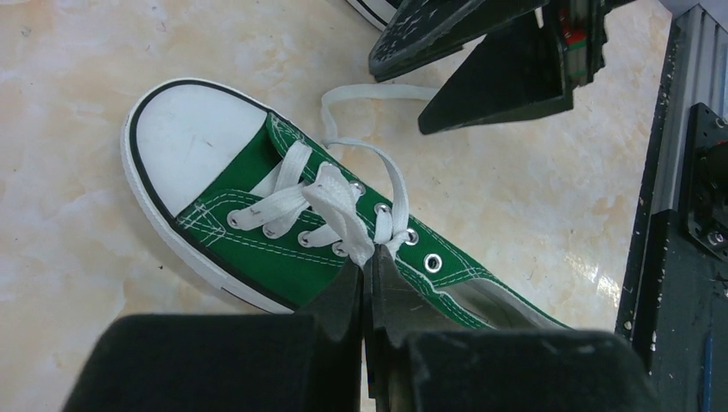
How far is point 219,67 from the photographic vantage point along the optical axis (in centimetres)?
23.5

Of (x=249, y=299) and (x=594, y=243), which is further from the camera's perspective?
(x=594, y=243)

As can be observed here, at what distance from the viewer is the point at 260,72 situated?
0.803 feet

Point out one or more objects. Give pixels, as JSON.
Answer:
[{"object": "white laces", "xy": [343, 207]}]

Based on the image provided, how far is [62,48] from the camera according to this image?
0.663 feet

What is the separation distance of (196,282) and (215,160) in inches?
2.70

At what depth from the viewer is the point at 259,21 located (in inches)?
10.07

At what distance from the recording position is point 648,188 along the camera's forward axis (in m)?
0.382

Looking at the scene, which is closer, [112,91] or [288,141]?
[288,141]

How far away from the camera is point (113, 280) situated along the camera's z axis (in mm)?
181

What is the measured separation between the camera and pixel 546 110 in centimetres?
21.0

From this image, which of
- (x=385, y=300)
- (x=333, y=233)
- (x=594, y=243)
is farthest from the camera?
(x=594, y=243)

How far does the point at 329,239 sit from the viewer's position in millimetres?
171

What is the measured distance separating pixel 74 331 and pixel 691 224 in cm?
50.4

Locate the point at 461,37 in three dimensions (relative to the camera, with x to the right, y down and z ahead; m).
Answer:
(0.039, -0.071, 0.156)

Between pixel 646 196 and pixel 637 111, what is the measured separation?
0.103m

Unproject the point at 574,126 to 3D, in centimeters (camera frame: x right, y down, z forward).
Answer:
(20.0, -7.8, 35.9)

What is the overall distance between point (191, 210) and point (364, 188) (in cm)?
8.0
